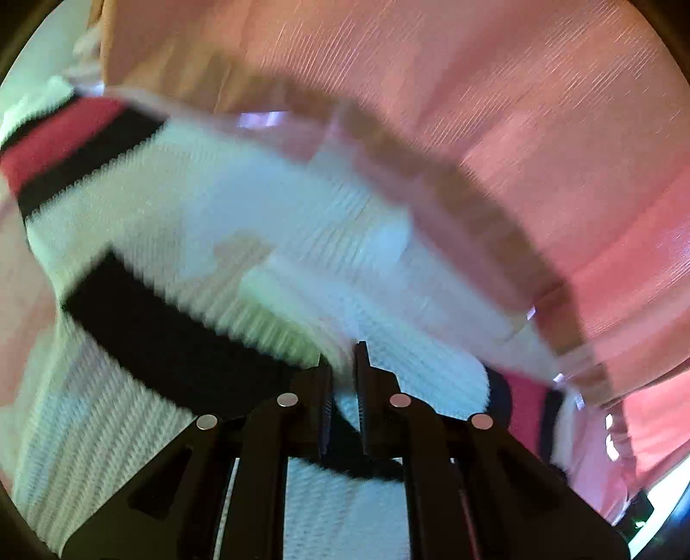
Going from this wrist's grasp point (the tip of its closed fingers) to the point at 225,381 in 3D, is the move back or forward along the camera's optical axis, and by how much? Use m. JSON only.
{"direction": "back", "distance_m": 0.031}

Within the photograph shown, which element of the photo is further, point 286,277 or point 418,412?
point 286,277

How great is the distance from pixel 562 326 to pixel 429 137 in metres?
0.284

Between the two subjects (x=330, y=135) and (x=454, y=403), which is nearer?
(x=454, y=403)

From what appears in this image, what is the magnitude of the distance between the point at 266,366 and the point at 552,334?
1.145ft

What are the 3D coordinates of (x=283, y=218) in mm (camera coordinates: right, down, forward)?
(-39, -40, 163)

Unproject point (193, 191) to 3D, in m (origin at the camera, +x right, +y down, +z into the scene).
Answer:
(-0.094, -0.056, 0.140)

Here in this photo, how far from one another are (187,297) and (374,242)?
5.02 inches

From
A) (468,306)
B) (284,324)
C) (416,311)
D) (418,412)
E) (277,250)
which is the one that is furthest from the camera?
(468,306)

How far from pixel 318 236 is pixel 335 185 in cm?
5.7

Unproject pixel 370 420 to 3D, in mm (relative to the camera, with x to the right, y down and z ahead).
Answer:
(8, 43, 73)

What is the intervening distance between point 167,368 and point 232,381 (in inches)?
1.17

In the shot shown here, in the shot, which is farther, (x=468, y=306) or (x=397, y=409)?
(x=468, y=306)

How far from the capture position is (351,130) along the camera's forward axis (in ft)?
0.755

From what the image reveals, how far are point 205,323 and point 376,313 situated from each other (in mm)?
96

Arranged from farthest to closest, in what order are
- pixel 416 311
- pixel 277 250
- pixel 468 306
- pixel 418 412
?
pixel 468 306, pixel 416 311, pixel 277 250, pixel 418 412

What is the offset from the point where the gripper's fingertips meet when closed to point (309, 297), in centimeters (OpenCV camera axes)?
(-1.8, -2.6, 0.8)

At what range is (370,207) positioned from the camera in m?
0.203

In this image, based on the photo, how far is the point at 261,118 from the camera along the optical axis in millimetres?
219

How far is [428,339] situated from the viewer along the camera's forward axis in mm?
166

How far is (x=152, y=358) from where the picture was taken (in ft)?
0.291

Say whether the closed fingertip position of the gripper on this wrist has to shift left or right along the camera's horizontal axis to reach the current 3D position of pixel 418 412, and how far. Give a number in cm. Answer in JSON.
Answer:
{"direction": "right", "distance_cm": 2.2}

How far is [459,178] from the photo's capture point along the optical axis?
0.239 meters

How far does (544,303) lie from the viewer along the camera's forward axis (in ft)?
0.961

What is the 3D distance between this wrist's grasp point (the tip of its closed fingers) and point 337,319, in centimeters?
1.8

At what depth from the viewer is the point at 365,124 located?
0.218m

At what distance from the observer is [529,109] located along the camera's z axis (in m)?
0.151
